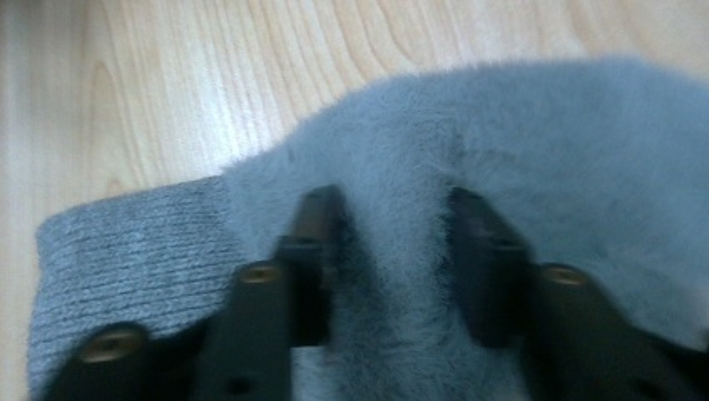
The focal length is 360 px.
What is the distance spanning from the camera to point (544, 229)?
0.098m

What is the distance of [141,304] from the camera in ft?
0.293

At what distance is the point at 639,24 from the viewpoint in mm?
138

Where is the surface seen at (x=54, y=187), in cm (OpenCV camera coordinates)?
(-12.4, -0.5, 15.0)

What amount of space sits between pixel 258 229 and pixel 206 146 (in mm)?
66

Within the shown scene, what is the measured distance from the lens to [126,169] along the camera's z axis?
148 millimetres

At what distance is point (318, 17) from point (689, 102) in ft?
0.439

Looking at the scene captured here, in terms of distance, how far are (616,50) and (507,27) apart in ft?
0.133

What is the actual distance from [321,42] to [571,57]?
0.098 meters

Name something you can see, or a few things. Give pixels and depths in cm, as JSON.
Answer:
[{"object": "ribbed cuff", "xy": [126, 251], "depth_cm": 9.5}]

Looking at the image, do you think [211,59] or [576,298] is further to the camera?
[211,59]

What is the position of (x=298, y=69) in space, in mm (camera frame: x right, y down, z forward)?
(-23, -54, 151)

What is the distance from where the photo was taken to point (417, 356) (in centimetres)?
8.6

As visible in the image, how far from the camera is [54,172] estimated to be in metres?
0.151

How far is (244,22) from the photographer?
160 millimetres

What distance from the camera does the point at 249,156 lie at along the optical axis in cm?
14.3

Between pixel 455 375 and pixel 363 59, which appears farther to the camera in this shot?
pixel 363 59

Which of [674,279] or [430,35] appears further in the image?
[430,35]
